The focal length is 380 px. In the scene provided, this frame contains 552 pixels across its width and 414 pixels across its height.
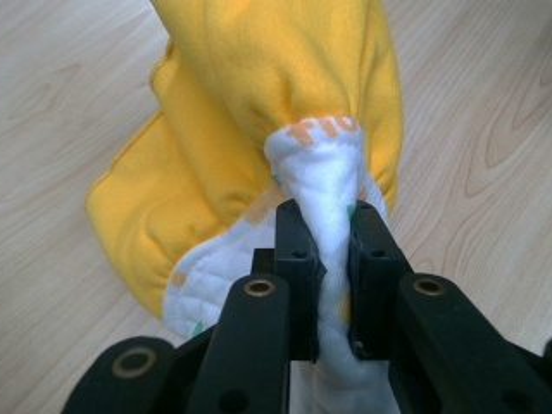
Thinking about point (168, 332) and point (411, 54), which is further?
point (411, 54)

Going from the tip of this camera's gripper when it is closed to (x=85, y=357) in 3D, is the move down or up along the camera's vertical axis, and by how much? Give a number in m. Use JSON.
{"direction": "down", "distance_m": 0.073}

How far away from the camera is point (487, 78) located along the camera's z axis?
0.896ft

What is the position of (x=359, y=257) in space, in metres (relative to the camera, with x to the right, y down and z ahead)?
(0.018, 0.011, 0.080)

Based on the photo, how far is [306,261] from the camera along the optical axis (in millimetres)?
77

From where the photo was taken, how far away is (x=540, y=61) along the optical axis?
28.0cm

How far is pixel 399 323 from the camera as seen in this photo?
0.238ft

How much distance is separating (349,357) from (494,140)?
232 mm

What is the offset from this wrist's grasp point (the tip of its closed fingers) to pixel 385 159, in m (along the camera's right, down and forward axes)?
(0.030, -0.026, 0.032)

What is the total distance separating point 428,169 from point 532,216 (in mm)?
70

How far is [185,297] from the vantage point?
152mm

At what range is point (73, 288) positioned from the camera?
0.705 feet

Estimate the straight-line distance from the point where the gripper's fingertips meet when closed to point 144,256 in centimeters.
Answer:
8.7

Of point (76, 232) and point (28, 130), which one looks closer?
point (76, 232)

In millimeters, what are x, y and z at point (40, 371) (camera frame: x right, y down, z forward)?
(-124, 87, 199)

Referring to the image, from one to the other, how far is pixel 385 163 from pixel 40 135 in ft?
0.755

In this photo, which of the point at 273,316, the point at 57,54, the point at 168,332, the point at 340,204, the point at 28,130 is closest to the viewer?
the point at 273,316

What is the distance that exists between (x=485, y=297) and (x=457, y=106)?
13.5 cm

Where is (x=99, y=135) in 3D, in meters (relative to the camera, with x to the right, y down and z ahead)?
(-0.118, -0.048, 0.253)

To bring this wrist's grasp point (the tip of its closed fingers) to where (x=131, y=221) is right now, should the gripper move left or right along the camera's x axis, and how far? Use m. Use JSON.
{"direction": "left", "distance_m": 0.079}

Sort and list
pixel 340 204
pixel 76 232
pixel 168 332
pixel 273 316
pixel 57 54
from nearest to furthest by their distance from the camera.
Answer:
pixel 273 316, pixel 340 204, pixel 168 332, pixel 76 232, pixel 57 54

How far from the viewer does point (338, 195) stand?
0.089 m

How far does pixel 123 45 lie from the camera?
28.2 centimetres

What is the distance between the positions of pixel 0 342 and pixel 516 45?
40.0 centimetres

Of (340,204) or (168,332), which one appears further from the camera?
(168,332)

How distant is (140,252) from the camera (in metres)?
0.165

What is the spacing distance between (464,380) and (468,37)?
31.2 cm
